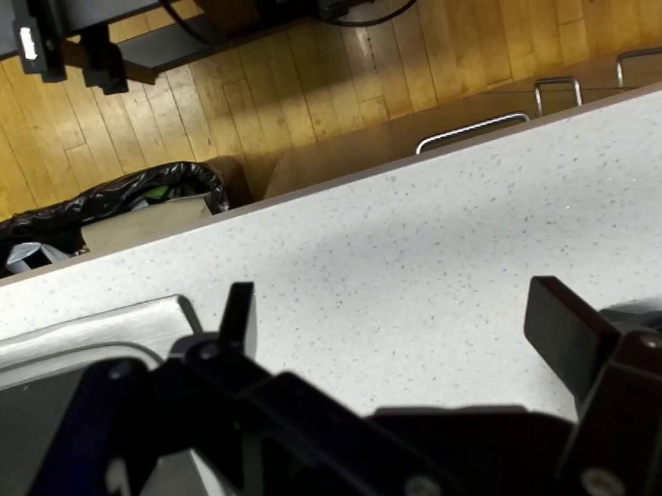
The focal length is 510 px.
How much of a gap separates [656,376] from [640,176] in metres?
0.318

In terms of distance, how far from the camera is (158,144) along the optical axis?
1181 millimetres

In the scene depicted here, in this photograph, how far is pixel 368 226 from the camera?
0.367m

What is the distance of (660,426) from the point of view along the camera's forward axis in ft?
0.285

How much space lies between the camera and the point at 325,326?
1.265ft

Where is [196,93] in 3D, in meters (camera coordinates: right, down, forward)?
(-0.312, -0.359, 1.156)

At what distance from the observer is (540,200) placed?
37.0cm

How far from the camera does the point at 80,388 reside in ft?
0.329

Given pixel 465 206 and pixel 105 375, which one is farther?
pixel 465 206

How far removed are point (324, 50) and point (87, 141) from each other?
1.957 feet

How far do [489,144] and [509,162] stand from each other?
0.064 ft

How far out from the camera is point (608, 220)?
0.377 metres

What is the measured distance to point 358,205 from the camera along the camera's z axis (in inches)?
14.25

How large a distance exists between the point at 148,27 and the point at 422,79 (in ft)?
2.071

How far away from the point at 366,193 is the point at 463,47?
95.2cm

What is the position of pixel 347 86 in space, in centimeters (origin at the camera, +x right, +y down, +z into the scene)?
(3.7, -37.4, 117.6)

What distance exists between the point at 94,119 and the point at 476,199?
106.2cm

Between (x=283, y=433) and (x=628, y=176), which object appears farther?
(x=628, y=176)

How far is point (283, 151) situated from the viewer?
3.946 ft

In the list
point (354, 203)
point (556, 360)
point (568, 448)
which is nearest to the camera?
point (568, 448)

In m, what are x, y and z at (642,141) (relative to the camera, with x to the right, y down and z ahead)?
(0.211, -0.073, 0.361)

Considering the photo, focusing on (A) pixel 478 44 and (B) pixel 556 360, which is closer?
(B) pixel 556 360

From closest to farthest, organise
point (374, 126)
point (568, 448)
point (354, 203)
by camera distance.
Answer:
1. point (568, 448)
2. point (354, 203)
3. point (374, 126)
